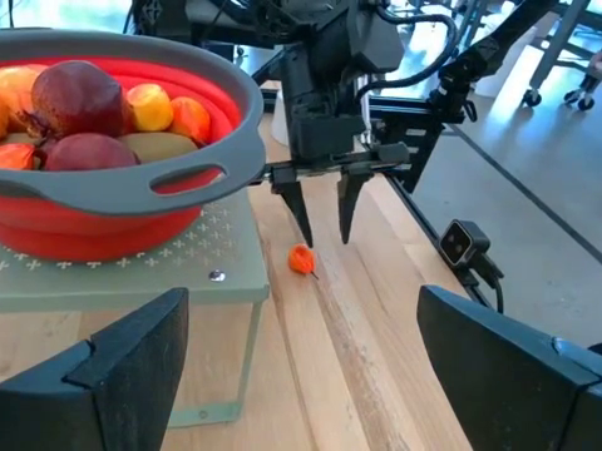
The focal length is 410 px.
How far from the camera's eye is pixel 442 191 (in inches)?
97.80

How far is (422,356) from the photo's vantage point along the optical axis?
408 millimetres

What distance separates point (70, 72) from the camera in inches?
7.89

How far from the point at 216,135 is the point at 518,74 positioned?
14.508 feet

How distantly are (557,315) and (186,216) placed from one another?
79.31 inches

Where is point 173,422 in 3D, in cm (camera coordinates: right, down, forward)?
(-10.0, 15.4, 30.6)

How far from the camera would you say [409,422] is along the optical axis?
13.78 inches

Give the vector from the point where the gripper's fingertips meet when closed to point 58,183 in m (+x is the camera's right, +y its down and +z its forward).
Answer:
(-0.089, -0.036, 0.032)

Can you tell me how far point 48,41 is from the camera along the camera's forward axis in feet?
0.88

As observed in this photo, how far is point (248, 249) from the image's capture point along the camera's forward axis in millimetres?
255

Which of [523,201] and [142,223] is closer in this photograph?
[142,223]

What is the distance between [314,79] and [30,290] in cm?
31.0

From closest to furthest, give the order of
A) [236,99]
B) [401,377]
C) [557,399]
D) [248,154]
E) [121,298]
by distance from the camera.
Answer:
[557,399], [248,154], [121,298], [236,99], [401,377]

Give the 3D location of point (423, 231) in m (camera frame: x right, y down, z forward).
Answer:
(0.166, 0.008, 0.576)

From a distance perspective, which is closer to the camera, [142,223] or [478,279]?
[142,223]

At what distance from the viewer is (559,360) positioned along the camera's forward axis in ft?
0.23

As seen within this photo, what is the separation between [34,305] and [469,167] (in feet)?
9.57

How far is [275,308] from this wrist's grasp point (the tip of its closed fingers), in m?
0.31

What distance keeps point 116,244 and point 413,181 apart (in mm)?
854

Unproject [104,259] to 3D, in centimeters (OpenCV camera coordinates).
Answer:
(-10.9, 1.9, 21.5)

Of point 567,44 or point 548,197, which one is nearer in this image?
point 548,197

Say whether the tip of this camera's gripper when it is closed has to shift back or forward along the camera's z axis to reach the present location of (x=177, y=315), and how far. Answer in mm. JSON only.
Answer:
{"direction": "back", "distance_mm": 19}

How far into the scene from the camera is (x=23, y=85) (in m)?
0.22

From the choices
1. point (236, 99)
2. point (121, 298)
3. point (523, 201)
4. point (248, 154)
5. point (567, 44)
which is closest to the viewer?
point (248, 154)

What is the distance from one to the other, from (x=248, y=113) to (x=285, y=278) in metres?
0.26

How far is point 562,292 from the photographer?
1957 millimetres

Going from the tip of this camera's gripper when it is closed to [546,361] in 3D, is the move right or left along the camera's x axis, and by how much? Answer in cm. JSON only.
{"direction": "right", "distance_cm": 3.9}
